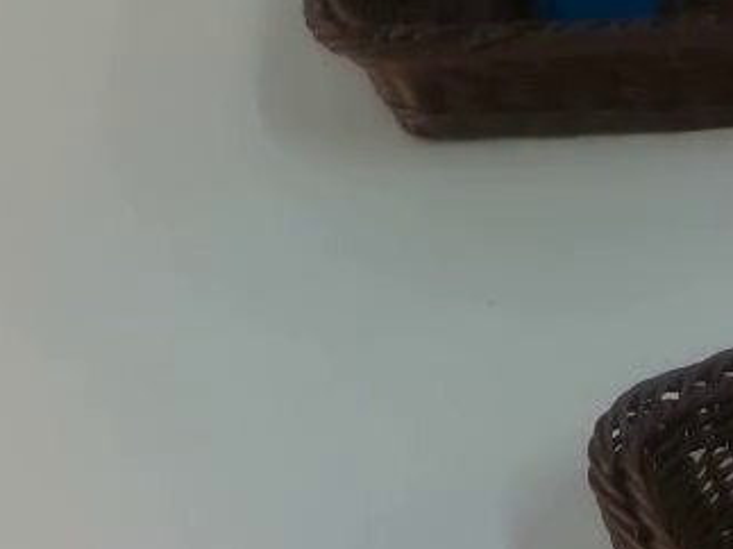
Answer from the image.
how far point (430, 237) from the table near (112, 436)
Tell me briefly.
Just about 152 mm.
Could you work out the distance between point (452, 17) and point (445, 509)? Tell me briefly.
That's roughly 265 mm.
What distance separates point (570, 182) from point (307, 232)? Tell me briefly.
Around 113 mm, point to point.
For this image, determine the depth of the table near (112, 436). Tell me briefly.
Roughly 512 mm from the viewpoint.
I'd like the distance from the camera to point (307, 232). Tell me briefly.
Around 580 mm.
